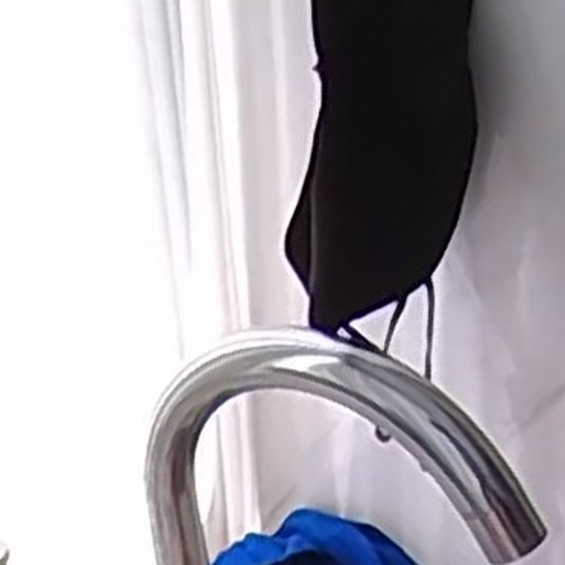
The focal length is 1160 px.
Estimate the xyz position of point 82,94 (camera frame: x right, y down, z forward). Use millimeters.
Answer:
(-110, -103, 637)

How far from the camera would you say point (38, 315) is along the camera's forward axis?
702 mm

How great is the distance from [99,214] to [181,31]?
121 mm

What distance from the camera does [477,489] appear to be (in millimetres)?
403

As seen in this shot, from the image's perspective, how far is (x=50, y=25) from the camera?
629 millimetres

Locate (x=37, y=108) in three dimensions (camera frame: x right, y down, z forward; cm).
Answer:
(-13.8, -9.8, 65.2)

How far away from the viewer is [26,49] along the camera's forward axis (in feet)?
2.102

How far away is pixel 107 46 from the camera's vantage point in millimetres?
616

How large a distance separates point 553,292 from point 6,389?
1.131ft

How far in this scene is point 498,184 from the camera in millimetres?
611

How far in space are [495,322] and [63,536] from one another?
29.6 cm

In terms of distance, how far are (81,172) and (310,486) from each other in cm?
25.3

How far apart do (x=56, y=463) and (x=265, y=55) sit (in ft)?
0.921

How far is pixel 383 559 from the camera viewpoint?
685 mm

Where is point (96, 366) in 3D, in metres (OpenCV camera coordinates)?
(-0.111, 0.050, 0.701)

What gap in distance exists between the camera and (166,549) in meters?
0.507

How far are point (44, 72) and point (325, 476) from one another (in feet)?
0.988

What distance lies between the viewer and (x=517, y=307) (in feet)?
1.908
